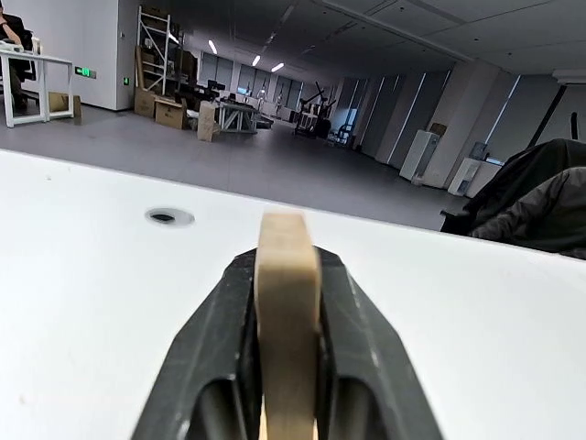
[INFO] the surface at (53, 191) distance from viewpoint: 332 mm
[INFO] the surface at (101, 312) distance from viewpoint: 198 mm
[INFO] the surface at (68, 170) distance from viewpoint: 393 mm
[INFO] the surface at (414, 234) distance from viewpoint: 533 mm
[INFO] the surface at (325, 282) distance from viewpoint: 72 mm
